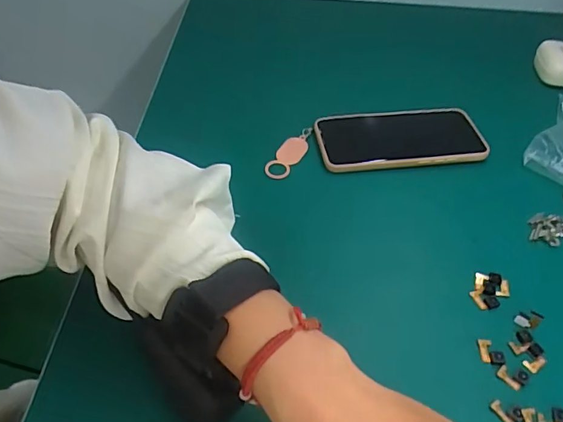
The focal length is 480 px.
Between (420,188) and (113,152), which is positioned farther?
(420,188)

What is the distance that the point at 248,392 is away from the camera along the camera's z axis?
0.750 ft

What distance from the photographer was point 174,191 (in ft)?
0.87

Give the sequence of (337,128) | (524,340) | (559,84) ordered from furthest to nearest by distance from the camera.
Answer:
(559,84) → (337,128) → (524,340)

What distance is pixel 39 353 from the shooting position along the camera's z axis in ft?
1.72

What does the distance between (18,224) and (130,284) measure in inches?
2.50

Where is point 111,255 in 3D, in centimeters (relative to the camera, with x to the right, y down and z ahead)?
(-9.4, 2.5, 26.5)

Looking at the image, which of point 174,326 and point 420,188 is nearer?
point 174,326

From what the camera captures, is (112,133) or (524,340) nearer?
(112,133)

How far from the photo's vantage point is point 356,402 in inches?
8.56

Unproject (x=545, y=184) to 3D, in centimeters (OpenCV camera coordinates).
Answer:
(24.5, -2.4, 44.3)

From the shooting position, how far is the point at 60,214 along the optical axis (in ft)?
0.87

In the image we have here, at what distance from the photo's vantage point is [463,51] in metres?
0.61

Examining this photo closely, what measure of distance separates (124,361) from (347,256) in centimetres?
20.3

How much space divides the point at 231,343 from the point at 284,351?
2.8 cm

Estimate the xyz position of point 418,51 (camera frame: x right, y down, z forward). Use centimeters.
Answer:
(17.6, -20.6, 61.8)

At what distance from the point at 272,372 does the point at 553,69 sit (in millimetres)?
524

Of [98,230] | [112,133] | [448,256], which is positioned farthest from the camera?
[448,256]

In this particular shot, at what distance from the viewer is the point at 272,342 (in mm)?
226

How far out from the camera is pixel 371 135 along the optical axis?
1.651 ft

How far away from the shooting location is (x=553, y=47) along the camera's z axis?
57.5 cm

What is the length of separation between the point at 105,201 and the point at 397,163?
27.9 cm

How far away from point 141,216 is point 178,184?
0.096ft
